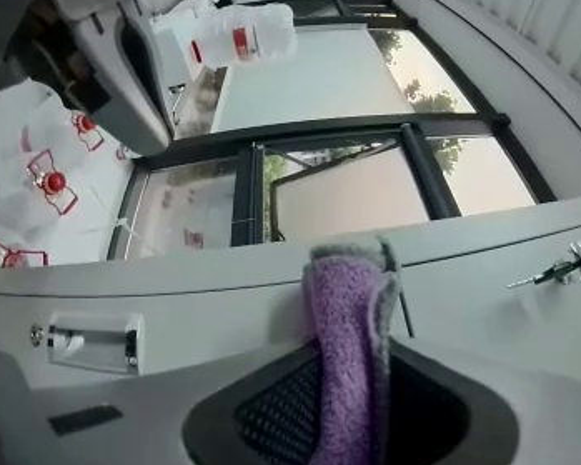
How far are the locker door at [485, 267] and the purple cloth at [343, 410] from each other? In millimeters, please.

I'd say 146 millimeters.

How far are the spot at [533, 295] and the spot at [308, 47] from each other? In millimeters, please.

I'd say 2329 millimeters.

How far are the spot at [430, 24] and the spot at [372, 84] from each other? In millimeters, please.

I'd say 1220 millimeters.

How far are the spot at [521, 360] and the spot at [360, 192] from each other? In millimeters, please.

I'd say 1125 millimeters.

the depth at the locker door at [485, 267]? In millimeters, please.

Somewhere near 146 millimeters.

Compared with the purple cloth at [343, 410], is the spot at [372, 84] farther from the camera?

Yep

